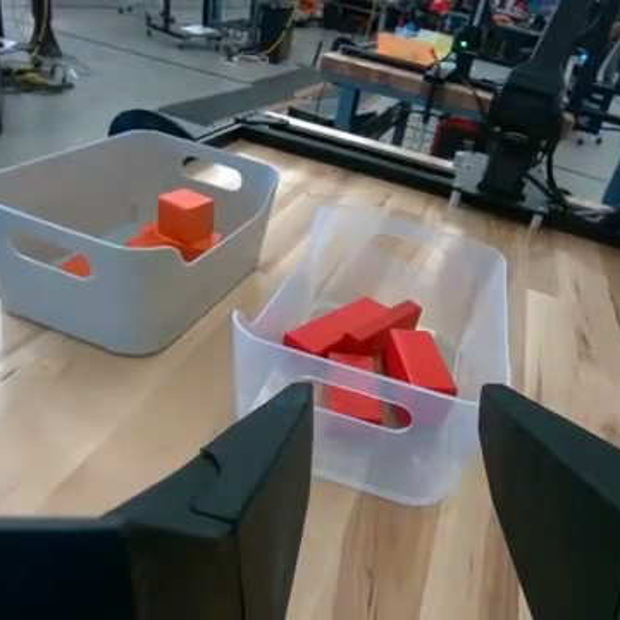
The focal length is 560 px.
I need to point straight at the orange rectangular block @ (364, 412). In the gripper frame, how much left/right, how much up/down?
The alignment correction needed for the orange rectangular block @ (364, 412) in the gripper's frame is 0.6 centimeters to the left and 9.4 centimeters down.

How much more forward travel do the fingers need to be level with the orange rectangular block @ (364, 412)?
The forward distance from the fingertips along the approach axis to the orange rectangular block @ (364, 412) is 16.5 centimeters.

